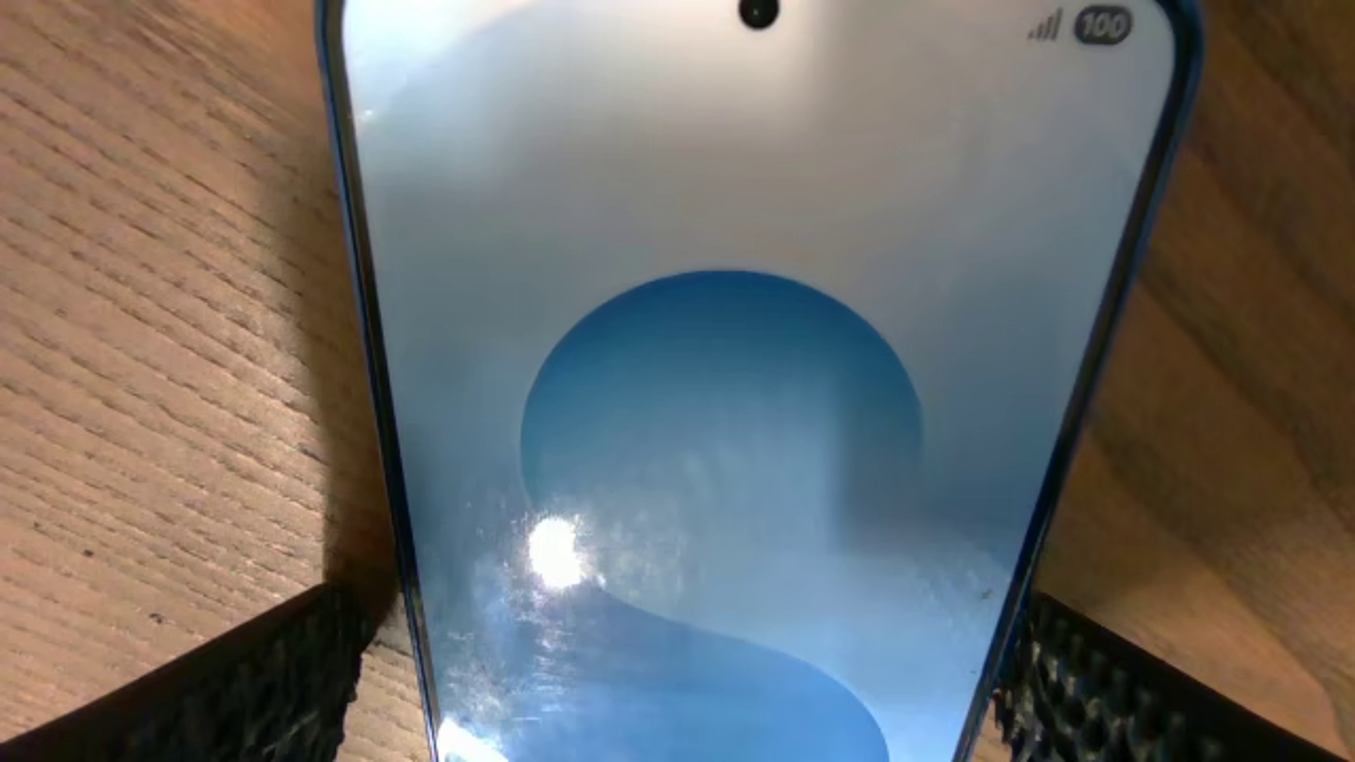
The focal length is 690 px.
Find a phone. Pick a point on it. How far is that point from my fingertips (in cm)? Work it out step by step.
Where the fingertips would meet: at (675, 625), depth ~ 9.5 cm
Phone: at (750, 223), depth ~ 7.0 cm
Forward = object depth - fingertip depth = 7.0 - 9.5 = -2.5 cm
Right of the fingertips ~ 0.8 cm
Down from the fingertips ~ -5.0 cm
Distance = sqrt(forward**2 + right**2 + down**2) = sqrt((-2.5)**2 + 0.8**2 + (-5.0)**2) = 5.6 cm
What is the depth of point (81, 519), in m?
0.091
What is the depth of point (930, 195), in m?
0.068
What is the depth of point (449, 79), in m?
0.065
